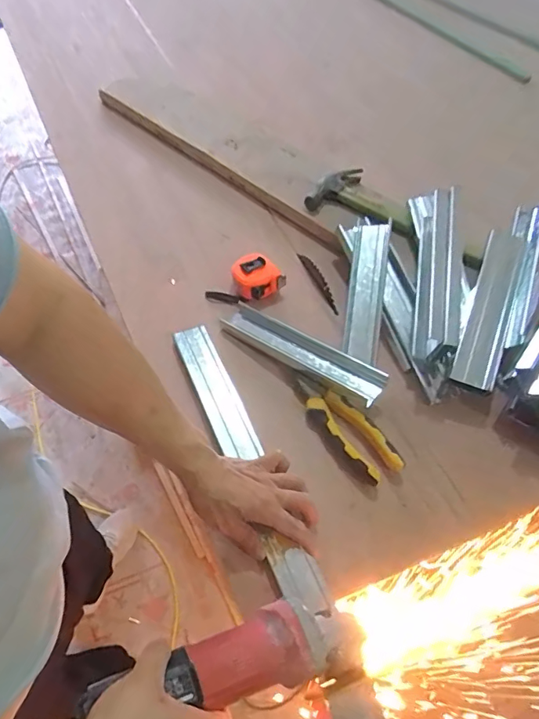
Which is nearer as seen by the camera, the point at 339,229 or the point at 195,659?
the point at 195,659

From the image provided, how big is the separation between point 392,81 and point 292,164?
307 mm

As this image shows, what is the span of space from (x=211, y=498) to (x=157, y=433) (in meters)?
0.095

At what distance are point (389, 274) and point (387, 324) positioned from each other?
0.279ft

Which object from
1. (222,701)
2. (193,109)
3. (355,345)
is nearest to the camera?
(222,701)

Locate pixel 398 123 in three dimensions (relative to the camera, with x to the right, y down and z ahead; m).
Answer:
(0.252, -0.471, 1.072)

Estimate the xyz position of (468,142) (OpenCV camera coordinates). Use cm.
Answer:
(37.1, -40.6, 102.1)

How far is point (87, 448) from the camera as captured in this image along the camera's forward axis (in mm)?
1351

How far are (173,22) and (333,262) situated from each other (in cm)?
83.5

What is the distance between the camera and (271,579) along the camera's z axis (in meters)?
0.491

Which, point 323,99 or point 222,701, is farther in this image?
point 323,99

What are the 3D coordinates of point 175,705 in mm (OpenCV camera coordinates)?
(-75, 278, 342)

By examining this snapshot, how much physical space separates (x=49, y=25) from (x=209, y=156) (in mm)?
686

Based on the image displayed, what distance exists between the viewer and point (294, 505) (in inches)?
20.11

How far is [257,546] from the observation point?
0.495 meters

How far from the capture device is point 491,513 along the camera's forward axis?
560 mm

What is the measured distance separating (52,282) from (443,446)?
0.491 metres

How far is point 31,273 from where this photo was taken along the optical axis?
0.343 metres

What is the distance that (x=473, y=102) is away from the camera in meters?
0.955

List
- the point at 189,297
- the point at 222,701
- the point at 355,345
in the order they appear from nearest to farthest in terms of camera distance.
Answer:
the point at 222,701 < the point at 355,345 < the point at 189,297

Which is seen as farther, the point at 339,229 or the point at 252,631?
the point at 339,229

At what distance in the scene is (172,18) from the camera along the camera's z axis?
1205 mm

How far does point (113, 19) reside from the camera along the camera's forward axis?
1.152 m
